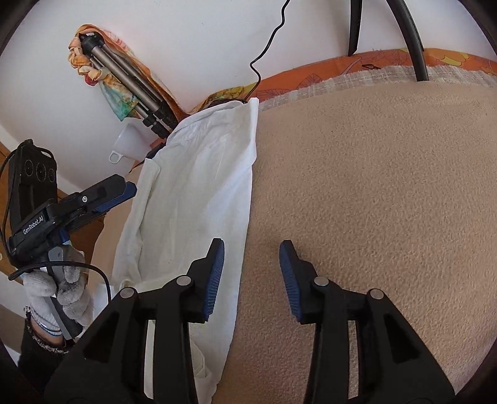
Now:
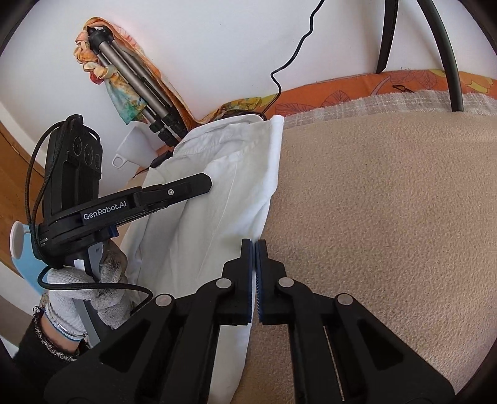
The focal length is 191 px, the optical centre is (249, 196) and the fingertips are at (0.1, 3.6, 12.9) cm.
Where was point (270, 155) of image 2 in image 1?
[250, 132]
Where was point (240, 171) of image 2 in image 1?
[227, 149]
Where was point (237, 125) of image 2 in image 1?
[222, 111]
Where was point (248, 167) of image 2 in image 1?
[234, 145]
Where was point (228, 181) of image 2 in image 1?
[216, 159]
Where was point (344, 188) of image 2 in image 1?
[312, 151]
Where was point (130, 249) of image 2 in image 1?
[131, 230]
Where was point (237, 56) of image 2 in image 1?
[219, 51]
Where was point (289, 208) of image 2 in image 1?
[268, 173]
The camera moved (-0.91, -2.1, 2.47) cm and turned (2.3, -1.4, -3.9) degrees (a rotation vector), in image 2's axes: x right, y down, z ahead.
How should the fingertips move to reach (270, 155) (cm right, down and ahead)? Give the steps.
In image 1: (250, 132)
Lens distortion: too large to triangulate
Depth ~ 14.7 cm
Right of the camera = (x - centre x) * depth / focal length = (270 - 249) * 14.7 / 191 = 1.6 cm
Down from the camera = (y - centre y) * depth / focal length = (155 - 196) * 14.7 / 191 = -3.2 cm
Offset = (right, down, depth) - fingertips = (1.6, -3.2, 14.7) - (0.1, 3.6, 12.9) = (1.5, -6.8, 1.8) cm
Would closing now pinch that exact spot? no
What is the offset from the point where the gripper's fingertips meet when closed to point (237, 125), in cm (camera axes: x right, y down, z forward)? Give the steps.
In image 1: (222, 111)
Lens distortion: small
Without the rotation = (222, 111) rotated by (-2.3, 1.4, 3.9) degrees = (233, 119)
Shift in y = 119 - 125 = -6 px, too small to triangulate
Depth ~ 22.1 cm
Right of the camera ~ -1.4 cm
Down from the camera ~ -8.6 cm
Offset = (right, down, depth) - fingertips = (-1.4, -8.6, 22.1) - (0.1, 3.6, 12.9) = (-1.5, -12.2, 9.2) cm
Would closing now pinch that exact spot? no
